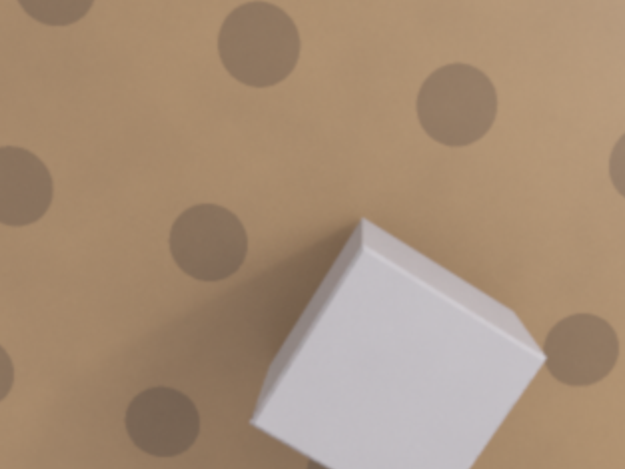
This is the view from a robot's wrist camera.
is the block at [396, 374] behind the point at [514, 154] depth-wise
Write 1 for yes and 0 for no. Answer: 0
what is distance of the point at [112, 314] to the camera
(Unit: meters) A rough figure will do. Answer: roughly 0.25 m
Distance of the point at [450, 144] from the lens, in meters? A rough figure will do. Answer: roughly 0.24 m
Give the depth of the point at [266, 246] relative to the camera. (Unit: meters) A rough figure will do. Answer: roughly 0.24 m
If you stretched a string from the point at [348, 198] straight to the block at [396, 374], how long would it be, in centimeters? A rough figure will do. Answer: roughly 6 cm
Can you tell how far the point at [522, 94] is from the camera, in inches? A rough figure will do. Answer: roughly 9 in
